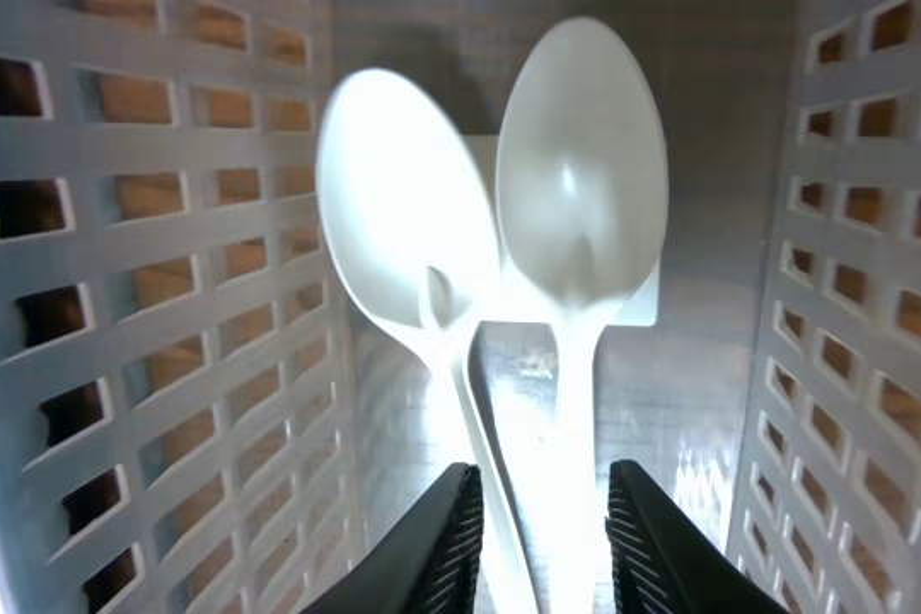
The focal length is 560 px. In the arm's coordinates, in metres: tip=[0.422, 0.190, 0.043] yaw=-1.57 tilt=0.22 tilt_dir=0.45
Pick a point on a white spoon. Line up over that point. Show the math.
White spoon: pixel (401, 195)
Spot straight below the gripper: (555, 391)
Error right in the image: about -0.034 m
Error up in the image: about 0.051 m
Image right, in the arm's axes = (cos(yaw), sin(yaw)) = (cos(-1.57), sin(-1.57)) = (0.001, -1.000)
Image up, in the arm's axes = (-sin(yaw), cos(yaw)) = (1.000, 0.001)
Move = error right * image right + error up * image up = -0.034 * (0.001, -1.000) + 0.051 * (1.000, 0.001) = (0.051, 0.034) m
Goal = tip + move = (0.422, 0.190) + (0.051, 0.034) = (0.473, 0.224) m
Length of the move = sqrt(0.051^2 + 0.034^2) = 0.061 m
Lined up before moving (within 0.02 m)? 0.061 >= 0.02, so no
